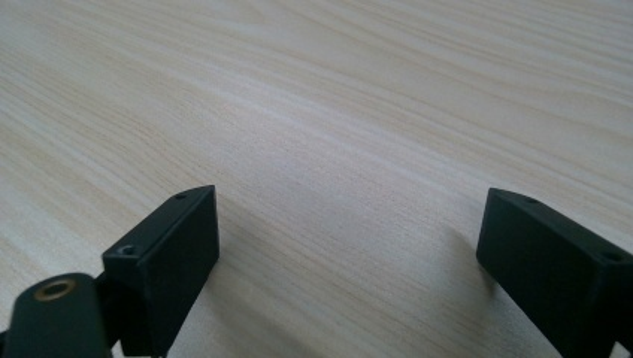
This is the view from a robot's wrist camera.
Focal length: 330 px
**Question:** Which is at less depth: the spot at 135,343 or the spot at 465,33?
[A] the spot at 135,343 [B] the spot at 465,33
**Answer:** [A] the spot at 135,343

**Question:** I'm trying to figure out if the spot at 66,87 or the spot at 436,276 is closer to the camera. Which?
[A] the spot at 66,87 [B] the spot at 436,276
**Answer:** [B] the spot at 436,276

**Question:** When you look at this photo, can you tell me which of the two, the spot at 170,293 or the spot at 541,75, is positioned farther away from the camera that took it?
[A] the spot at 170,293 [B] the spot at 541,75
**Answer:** [B] the spot at 541,75

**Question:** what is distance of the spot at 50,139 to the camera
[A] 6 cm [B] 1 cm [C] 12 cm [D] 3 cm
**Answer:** [C] 12 cm

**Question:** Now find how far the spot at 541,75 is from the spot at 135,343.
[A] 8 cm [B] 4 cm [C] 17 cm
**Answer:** [C] 17 cm

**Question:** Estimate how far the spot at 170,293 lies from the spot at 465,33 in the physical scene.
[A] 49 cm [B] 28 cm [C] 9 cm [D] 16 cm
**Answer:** [D] 16 cm

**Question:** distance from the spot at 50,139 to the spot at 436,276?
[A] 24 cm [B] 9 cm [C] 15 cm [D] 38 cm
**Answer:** [C] 15 cm

